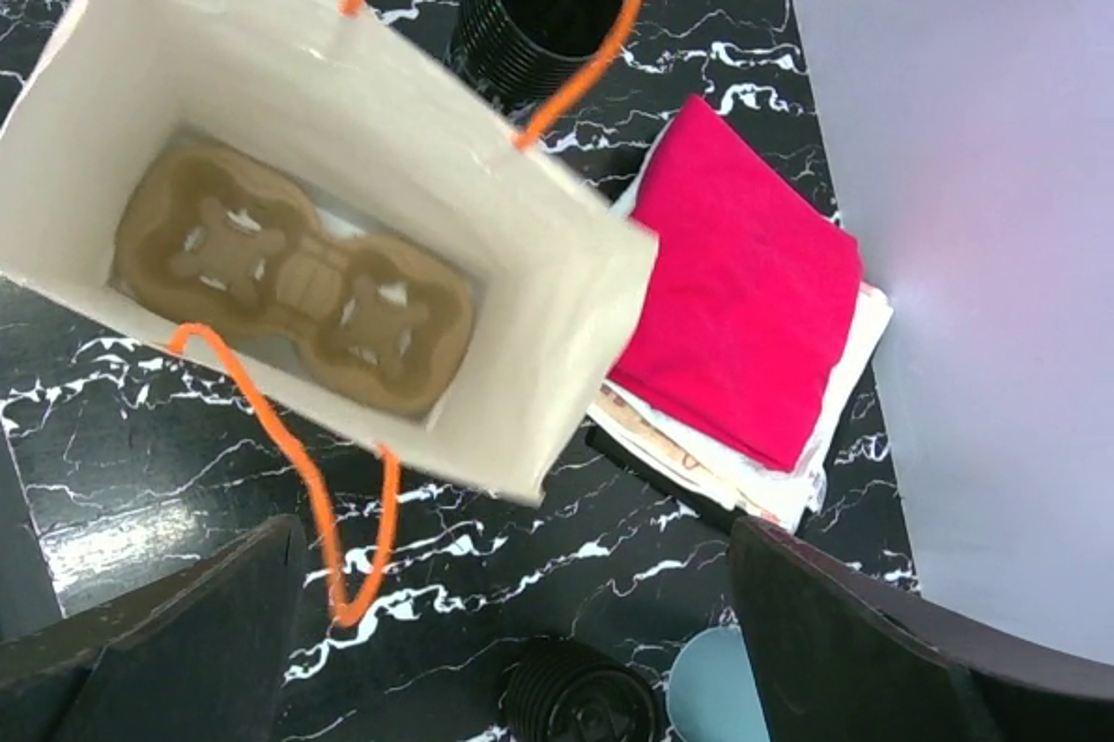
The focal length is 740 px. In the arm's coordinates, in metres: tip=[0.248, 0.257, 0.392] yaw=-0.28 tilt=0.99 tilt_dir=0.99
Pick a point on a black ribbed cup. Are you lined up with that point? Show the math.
Black ribbed cup: at (501, 23)
Going straight down, the gripper lands at: (292, 491)
Error right in the image ≈ 0.092 m
Error up in the image ≈ 0.264 m
Image right, in the arm's axes = (cos(yaw), sin(yaw)) = (cos(-0.28), sin(-0.28)) = (0.961, -0.276)
Image up, in the arm's axes = (-sin(yaw), cos(yaw)) = (0.276, 0.961)
Move = error right × image right + error up × image up = 0.092 × (0.961, -0.276) + 0.264 × (0.276, 0.961) = (0.161, 0.228) m
Goal = tip + move = (0.248, 0.257) + (0.161, 0.228) = (0.409, 0.485) m
Length of the move = √(0.161² + 0.228²) = 0.279 m
Lined up (within 0.02 m)? 0.279 ≥ 0.02, so no
